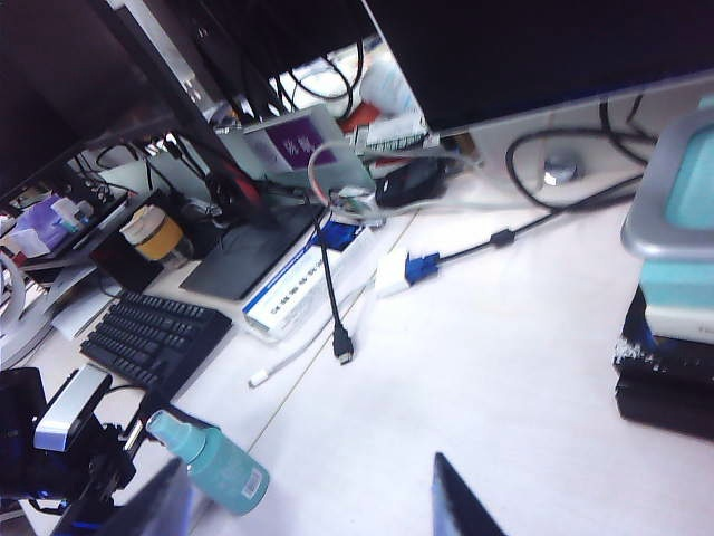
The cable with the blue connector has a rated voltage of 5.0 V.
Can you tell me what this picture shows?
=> It shows a cluttered white desk seen at a tilt, with monitors, a black keyboard, loose cables, a teal bottle and various other items.
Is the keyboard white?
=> No, it's black.
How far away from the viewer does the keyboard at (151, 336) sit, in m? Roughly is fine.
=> 0.77 m
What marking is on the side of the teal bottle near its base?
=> There is a small pale rectangular label with fine dark markings on it.
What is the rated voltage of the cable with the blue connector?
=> 5.0 V
